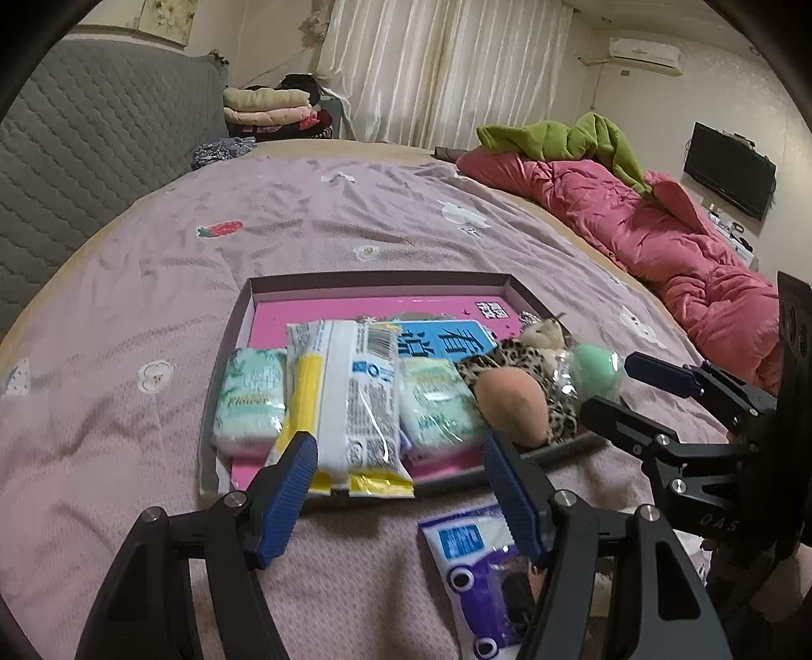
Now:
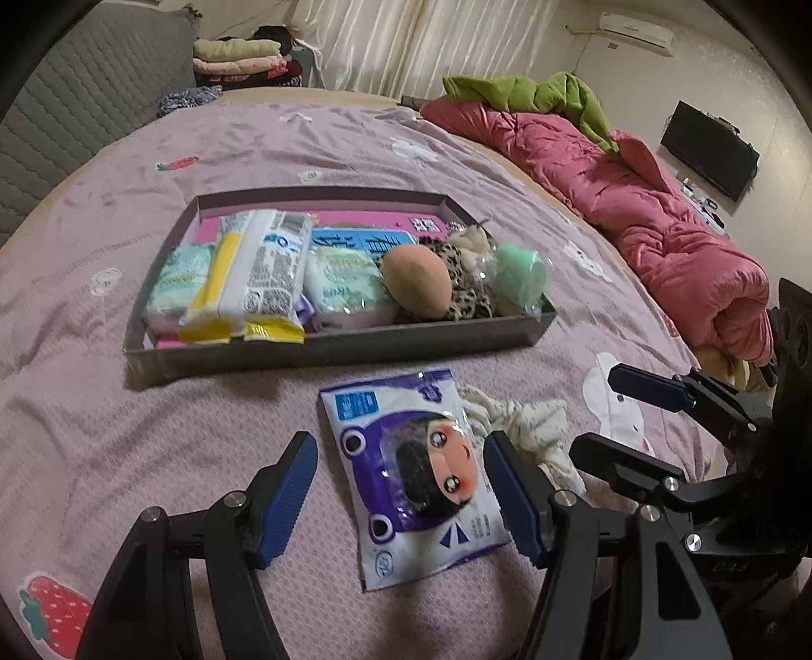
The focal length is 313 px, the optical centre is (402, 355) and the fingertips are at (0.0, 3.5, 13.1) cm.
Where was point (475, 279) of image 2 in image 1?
[560, 390]
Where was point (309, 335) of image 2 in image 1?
[415, 483]
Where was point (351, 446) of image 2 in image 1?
[459, 582]
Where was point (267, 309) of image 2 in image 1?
[373, 463]
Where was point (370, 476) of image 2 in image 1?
[478, 608]
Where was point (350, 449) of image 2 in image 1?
[458, 585]
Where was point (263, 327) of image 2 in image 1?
[369, 480]
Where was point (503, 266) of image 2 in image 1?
[588, 375]
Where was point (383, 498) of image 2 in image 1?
[489, 624]
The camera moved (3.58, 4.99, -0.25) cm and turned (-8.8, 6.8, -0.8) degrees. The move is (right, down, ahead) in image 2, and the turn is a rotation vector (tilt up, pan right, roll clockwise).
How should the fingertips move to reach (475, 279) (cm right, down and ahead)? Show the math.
In image 1: (560, 390)
Lens distortion: too large to triangulate
Depth by eye: about 22.4 cm
Right of the camera: about 5.4 cm
Down from the camera: about -5.6 cm
Offset = (right, down, depth) - fingertips = (5.4, -5.6, 22.4) - (0.0, 3.5, 13.1) = (5.4, -9.1, 9.3) cm
Between the fingers? no
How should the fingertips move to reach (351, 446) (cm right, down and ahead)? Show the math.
In image 1: (459, 582)
Lens distortion: too large to triangulate
Depth by eye: about 14.8 cm
Right of the camera: about -2.5 cm
Down from the camera: about 4.5 cm
Offset = (right, down, depth) - fingertips = (-2.5, 4.5, 14.8) - (0.0, 3.5, 13.1) = (-2.5, 1.0, 1.7) cm
Between the fingers? maybe
